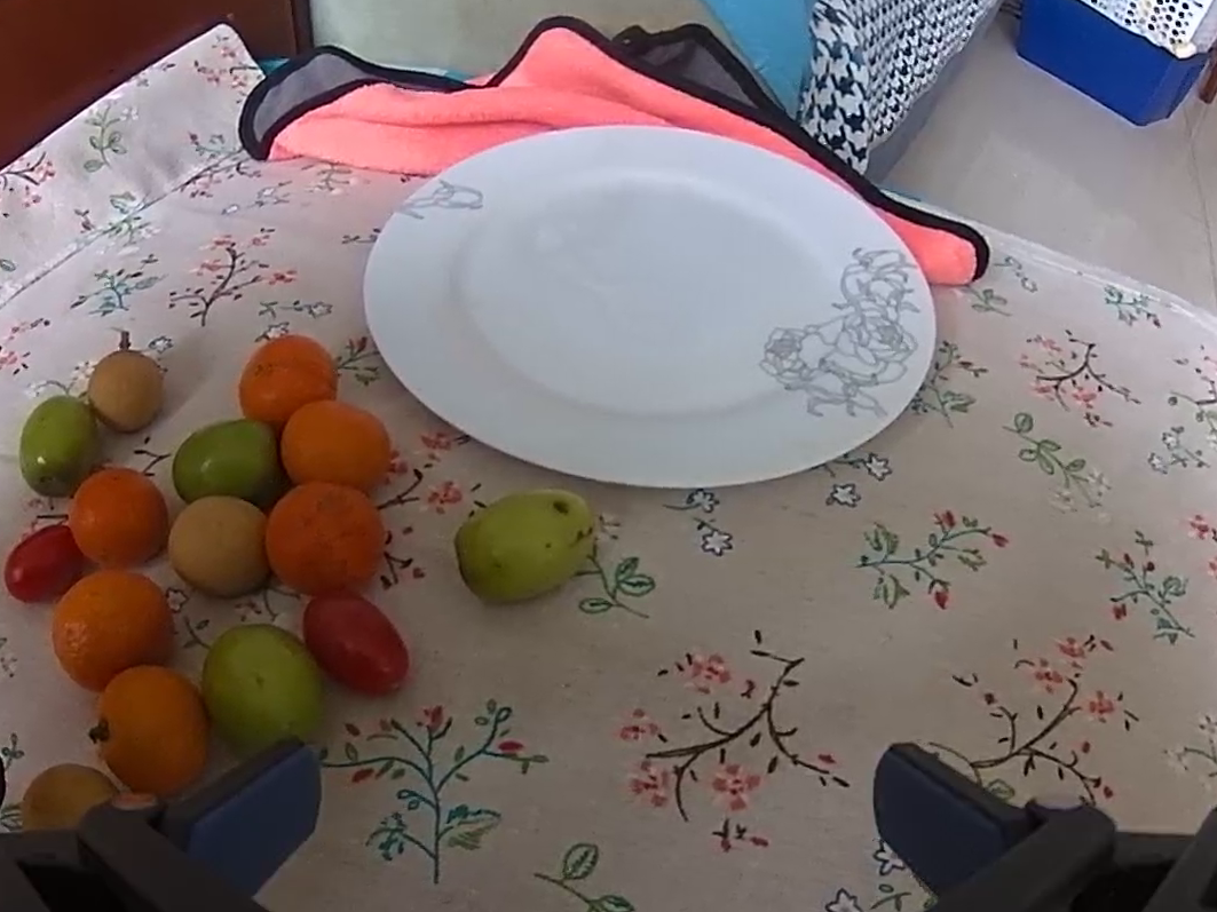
(1) how wide the green fruit located at <522, 546> is? No need to be exact.
Solution: A gripper closing on the green fruit located at <522, 546> needs an opening of about 36 millimetres.
(2) The pink cloth vs the green fruit located at <522, 546>, which is nearer the lens?
Solution: Checking the pink cloth against the green fruit located at <522, 546>, the one with less depth is the green fruit.
(3) Camera distance of the white plate? No need to be exact.
Solution: The white plate sits 296 millimetres from the camera.
(4) distance the pink cloth located at <381, 127> and the white plate located at <617, 303>
No need to be exact.
Solution: A straight line from the pink cloth located at <381, 127> to the white plate located at <617, 303> would be 161 millimetres long.
